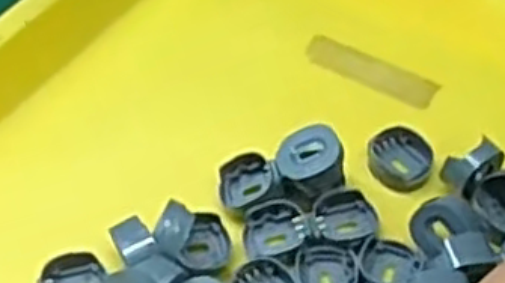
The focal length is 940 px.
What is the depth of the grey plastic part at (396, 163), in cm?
41.9
